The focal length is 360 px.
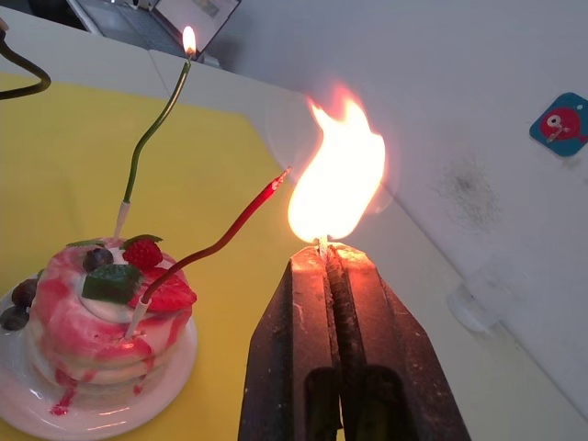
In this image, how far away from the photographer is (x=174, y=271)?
0.17 m

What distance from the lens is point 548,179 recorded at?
0.53 meters

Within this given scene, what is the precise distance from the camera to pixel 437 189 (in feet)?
2.13

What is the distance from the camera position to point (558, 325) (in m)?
0.51

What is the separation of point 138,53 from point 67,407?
57.1cm

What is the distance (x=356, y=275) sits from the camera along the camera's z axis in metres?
0.08

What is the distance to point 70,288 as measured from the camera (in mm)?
183

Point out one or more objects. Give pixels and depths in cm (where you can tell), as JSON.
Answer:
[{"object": "green candle", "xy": [155, 128]}, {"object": "burning match", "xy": [322, 243], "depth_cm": 10.2}, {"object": "cake", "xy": [106, 322], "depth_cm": 18.2}, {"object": "red candle", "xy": [216, 244]}]

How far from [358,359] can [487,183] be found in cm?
61.9

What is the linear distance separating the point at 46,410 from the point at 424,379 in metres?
0.22

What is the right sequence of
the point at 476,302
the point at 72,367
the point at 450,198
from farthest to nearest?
1. the point at 450,198
2. the point at 476,302
3. the point at 72,367

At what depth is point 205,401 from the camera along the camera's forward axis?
0.24 metres

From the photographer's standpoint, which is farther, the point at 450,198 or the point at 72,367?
the point at 450,198

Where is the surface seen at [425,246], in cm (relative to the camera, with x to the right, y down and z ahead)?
(22.8, 5.1, 62.2)

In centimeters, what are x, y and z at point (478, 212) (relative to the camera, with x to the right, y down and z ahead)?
(30.8, -0.8, 59.9)

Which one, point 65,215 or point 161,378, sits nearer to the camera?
point 161,378

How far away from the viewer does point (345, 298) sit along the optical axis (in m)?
0.07
